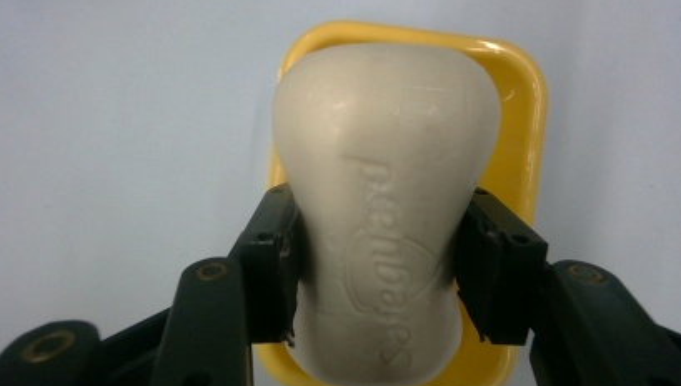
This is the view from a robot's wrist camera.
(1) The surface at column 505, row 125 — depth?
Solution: The camera is 13.4 cm from the surface at column 505, row 125.
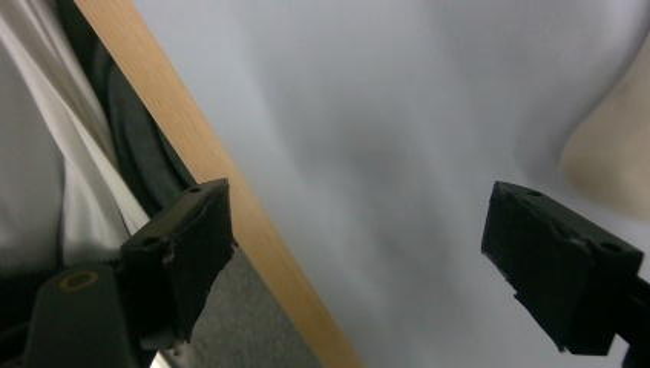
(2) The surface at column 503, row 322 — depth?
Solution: The camera is 16.5 cm from the surface at column 503, row 322.
